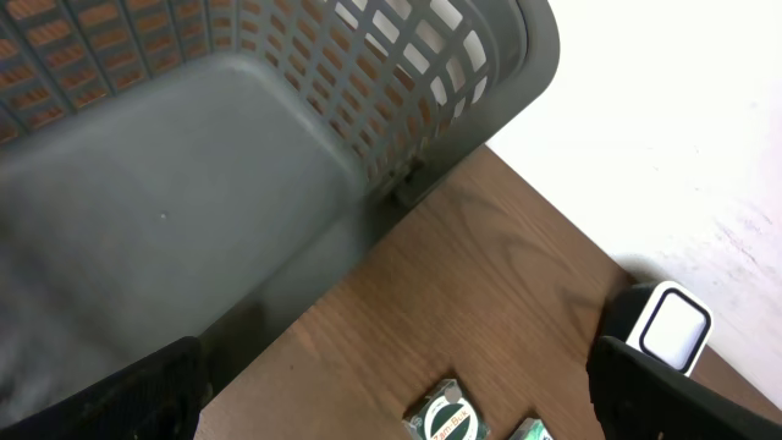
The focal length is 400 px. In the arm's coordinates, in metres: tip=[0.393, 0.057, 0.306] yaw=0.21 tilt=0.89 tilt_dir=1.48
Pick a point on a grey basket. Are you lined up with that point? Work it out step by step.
Grey basket: pixel (221, 124)
Spot straight below the gripper: (272, 373)
Error right in the image ≈ -0.080 m
Error up in the image ≈ 0.227 m
Image right, in the arm's axes = (cos(yaw), sin(yaw)) = (cos(0.21), sin(0.21)) = (0.978, 0.208)
Image up, in the arm's axes = (-sin(yaw), cos(yaw)) = (-0.208, 0.978)
Move = error right × image right + error up × image up = -0.080 × (0.978, 0.208) + 0.227 × (-0.208, 0.978) = (-0.125, 0.205) m
Goal = tip + move = (0.393, 0.057) + (-0.125, 0.205) = (0.268, 0.262) m
Distance to move = √((-0.125)² + 0.205²) = 0.240 m
Lined up (within 0.02 m)? 0.240 ≥ 0.02, so no
